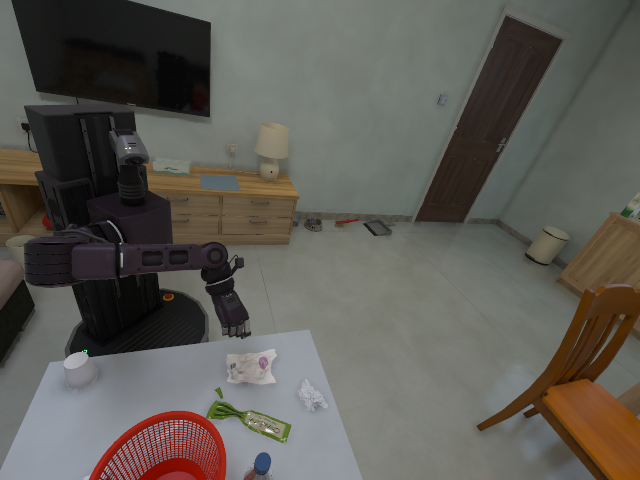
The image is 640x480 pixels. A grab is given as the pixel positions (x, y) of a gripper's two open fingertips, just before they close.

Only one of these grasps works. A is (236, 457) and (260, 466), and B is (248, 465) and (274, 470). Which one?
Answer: B

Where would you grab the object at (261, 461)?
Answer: [[248, 465], [273, 471]]

